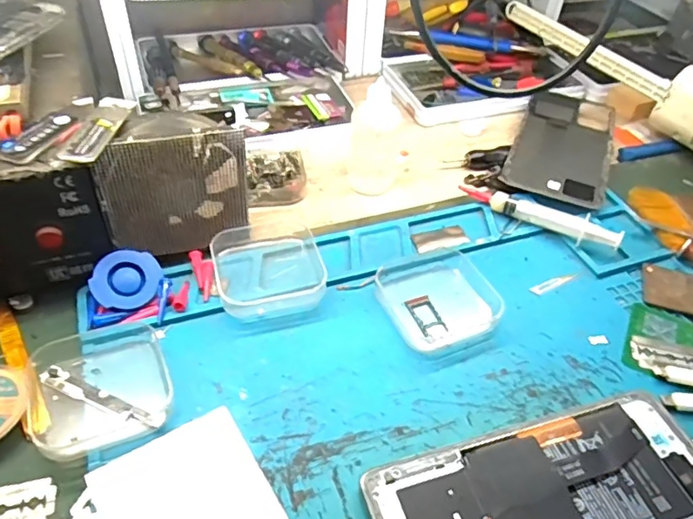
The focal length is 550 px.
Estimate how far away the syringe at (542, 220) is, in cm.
38.3
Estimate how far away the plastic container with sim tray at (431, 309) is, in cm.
32.8
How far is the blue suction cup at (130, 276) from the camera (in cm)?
31.1
